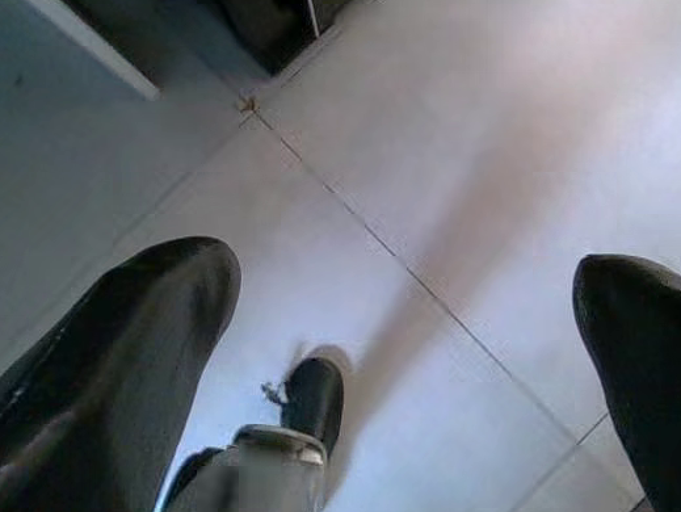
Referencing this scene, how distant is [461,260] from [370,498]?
301 mm

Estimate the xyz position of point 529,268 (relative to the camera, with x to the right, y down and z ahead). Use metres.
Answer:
(0.229, 0.015, 0.634)

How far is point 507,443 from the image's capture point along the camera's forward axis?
0.633 metres

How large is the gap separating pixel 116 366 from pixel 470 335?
608 millimetres

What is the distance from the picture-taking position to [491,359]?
0.635 meters

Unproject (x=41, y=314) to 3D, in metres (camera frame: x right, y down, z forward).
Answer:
(-0.369, 0.071, 0.676)

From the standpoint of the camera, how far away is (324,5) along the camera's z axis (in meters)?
0.580

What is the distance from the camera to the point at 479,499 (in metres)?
0.633

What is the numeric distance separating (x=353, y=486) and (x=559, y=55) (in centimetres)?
58.8

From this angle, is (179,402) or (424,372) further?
(424,372)

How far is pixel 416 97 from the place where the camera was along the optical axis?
2.122 feet

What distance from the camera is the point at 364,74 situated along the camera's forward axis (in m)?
0.653

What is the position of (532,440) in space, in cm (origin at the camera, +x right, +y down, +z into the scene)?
(22.8, 21.9, 63.1)

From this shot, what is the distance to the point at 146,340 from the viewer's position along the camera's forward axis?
0.221ft

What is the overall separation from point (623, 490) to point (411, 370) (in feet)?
0.945

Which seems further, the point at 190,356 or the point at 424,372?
the point at 424,372

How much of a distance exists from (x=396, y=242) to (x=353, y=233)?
5.4cm

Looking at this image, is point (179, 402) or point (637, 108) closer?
point (179, 402)

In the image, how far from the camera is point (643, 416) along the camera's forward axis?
0.080 metres

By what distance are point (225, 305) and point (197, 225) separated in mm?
585

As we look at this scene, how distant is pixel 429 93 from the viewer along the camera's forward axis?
64.6 cm
